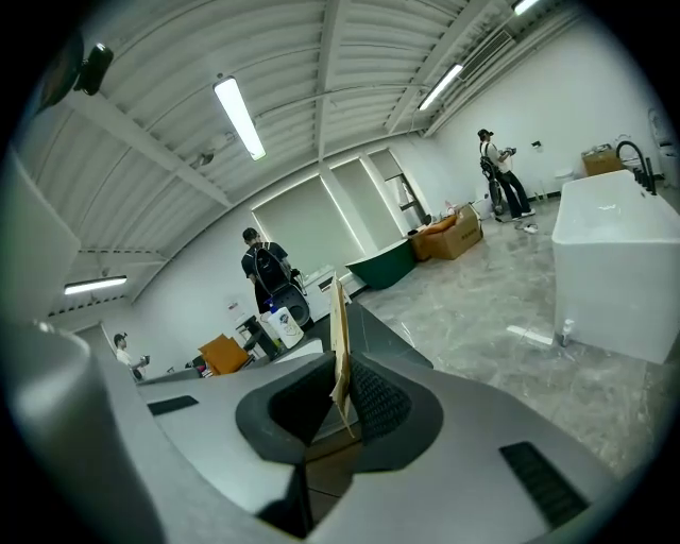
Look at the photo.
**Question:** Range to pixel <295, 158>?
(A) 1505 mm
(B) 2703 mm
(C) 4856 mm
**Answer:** B

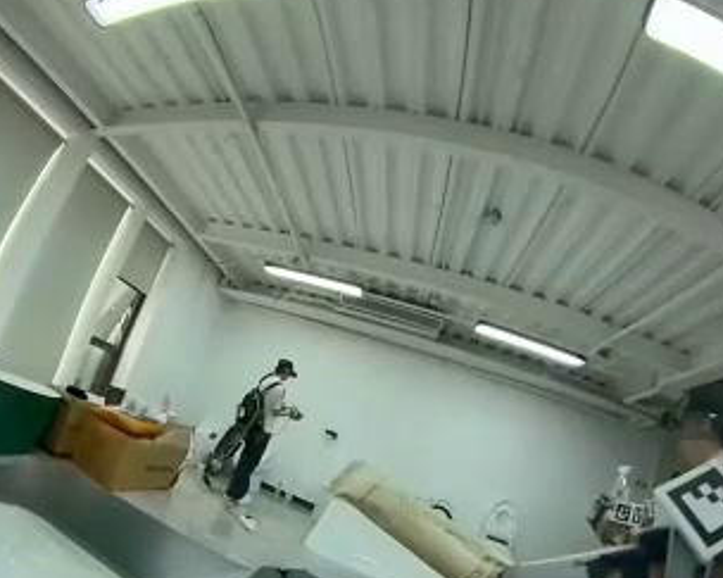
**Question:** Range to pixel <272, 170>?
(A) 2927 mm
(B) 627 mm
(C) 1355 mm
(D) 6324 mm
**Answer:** A

